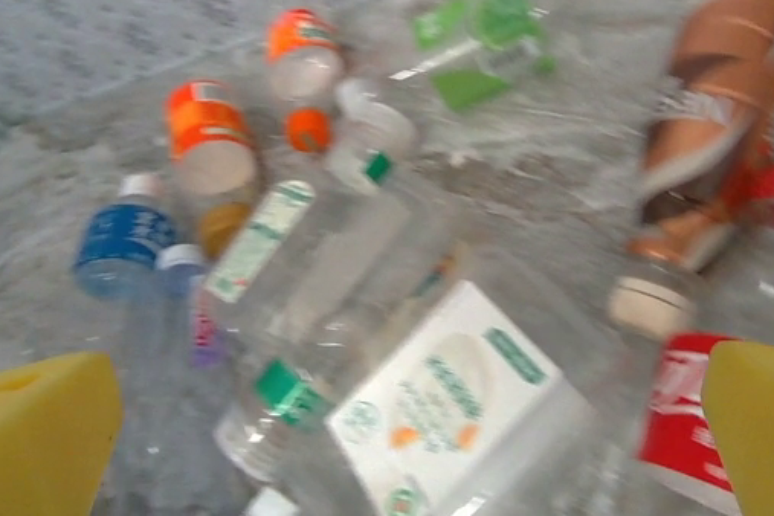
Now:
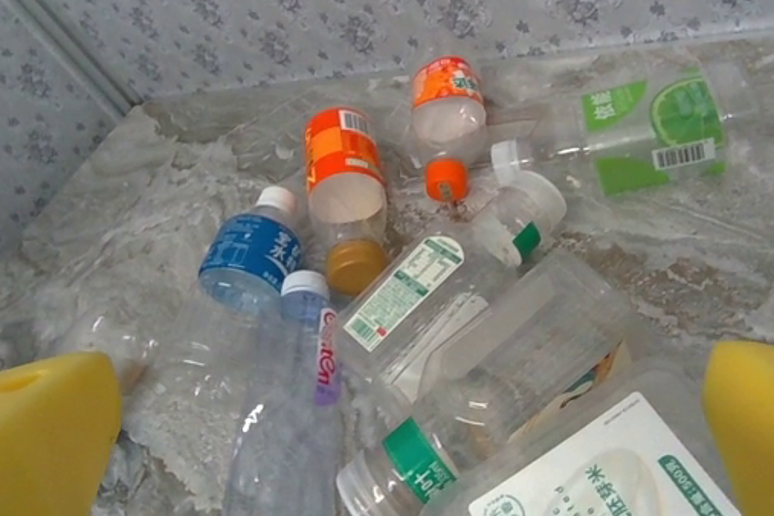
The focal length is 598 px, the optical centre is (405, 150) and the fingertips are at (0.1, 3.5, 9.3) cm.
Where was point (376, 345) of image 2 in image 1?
[239, 296]
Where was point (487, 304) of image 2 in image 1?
[344, 235]
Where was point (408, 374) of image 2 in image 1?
[276, 317]
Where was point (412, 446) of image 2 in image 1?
[281, 381]
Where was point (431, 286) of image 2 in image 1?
[286, 229]
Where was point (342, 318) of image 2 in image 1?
[206, 279]
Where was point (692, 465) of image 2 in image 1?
[515, 333]
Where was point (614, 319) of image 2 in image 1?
[454, 222]
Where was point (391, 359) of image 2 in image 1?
[259, 306]
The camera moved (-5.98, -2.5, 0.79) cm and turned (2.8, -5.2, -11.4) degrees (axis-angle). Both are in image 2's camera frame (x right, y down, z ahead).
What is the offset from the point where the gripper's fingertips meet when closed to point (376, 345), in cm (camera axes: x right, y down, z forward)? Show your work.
Match in image 1: (239, 296)
Lens distortion: small
Corrected for the turn = (239, 296) rotated by (-2.8, 5.2, 11.4) degrees = (266, 293)
Parallax in x = 266 - 376 = -110 px
Pixels from centre = 266 - 405 = -139 px
Depth = (focal length * move right - pixels from centre * move ahead) / parallax = (598 * (-5.98) - (-139) * 0.79) / (-110) = (-3576.04 - (-109.81)) / (-110) = -3466.23 / (-110) = 31.5 cm
Right of the camera = (x - centre x) * depth / focal length = (376 - 405) * 31.5 / 598 = -1.5 cm
Down from the camera = (y - centre y) * depth / focal length = (345 - 150) * 31.5 / 598 = 10.3 cm
Offset = (right, down, depth) - fingertips = (-1.5, 10.3, 31.5) - (0.1, 3.5, 9.3) = (-1.6, 6.8, 22.2) cm
Between the fingers? no
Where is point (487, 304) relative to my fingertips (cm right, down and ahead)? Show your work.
Match in image 1: (344, 235)
Lens distortion: small
Corrected for the turn = (344, 235) rotated by (-2.8, 5.2, 11.4) degrees = (379, 256)
Parallax in x = 379 - 487 = -108 px
Pixels from centre = 379 - 405 = -26 px
Depth = (focal length * move right - pixels from centre * move ahead) / parallax = (598 * (-5.98) - (-26) * 0.79) / (-108) = (-3576.04 - (-20.54)) / (-108) = -3555.5 / (-108) = 32.9 cm
Right of the camera = (x - centre x) * depth / focal length = (487 - 405) * 32.9 / 598 = 4.5 cm
Down from the camera = (y - centre y) * depth / focal length = (304 - 150) * 32.9 / 598 = 8.5 cm
Offset = (right, down, depth) - fingertips = (4.5, 8.5, 32.9) - (0.1, 3.5, 9.3) = (4.4, 5.0, 23.6) cm
Between the fingers? no
